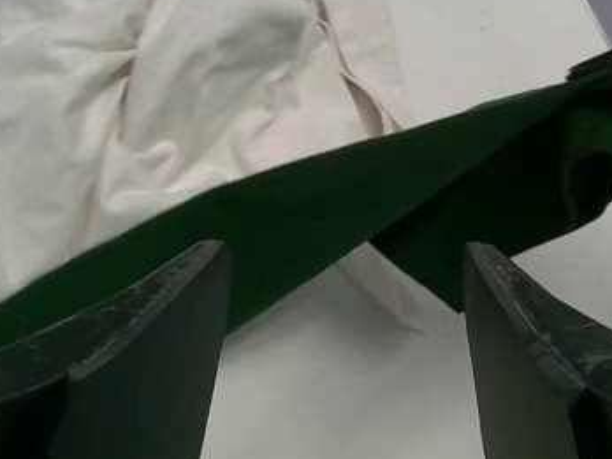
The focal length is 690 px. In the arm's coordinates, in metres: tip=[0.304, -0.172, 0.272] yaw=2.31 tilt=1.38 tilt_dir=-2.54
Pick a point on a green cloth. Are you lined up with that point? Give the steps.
Green cloth: at (512, 173)
Going straight down, the gripper lands at: (54, 397)
Error right in the picture ≈ 0.136 m
Error up in the picture ≈ 0.088 m
Picture right, in the arm's axes = (cos(yaw), sin(yaw)) = (cos(2.31), sin(2.31)) = (-0.674, 0.739)
Picture up, in the arm's axes = (-sin(yaw), cos(yaw)) = (-0.739, -0.674)
Move = error right × picture right + error up × picture up = 0.136 × (-0.674, 0.739) + 0.088 × (-0.739, -0.674) = (-0.157, 0.041) m
Target = tip + move = (0.304, -0.172) + (-0.157, 0.041) = (0.147, -0.131) m
Distance to move = √((-0.157)² + 0.041²) = 0.162 m
Lined up (within 0.02 m)? 0.162 ≥ 0.02, so no
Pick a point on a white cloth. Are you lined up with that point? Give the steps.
White cloth: at (51, 85)
Going straight down, the gripper lands at: (54, 397)
Error right in the picture ≈ -0.040 m
Error up in the picture ≈ 0.142 m
Picture right, in the arm's axes = (cos(yaw), sin(yaw)) = (cos(2.31), sin(2.31)) = (-0.674, 0.739)
Picture up, in the arm's axes = (-sin(yaw), cos(yaw)) = (-0.739, -0.674)
Move = error right × picture right + error up × picture up = -0.040 × (-0.674, 0.739) + 0.142 × (-0.739, -0.674) = (-0.078, -0.125) m
Target = tip + move = (0.304, -0.172) + (-0.078, -0.125) = (0.226, -0.297) m
Distance to move = √((-0.078)² + (-0.125)²) = 0.147 m
Lined up (within 0.02 m)? 0.147 ≥ 0.02, so no
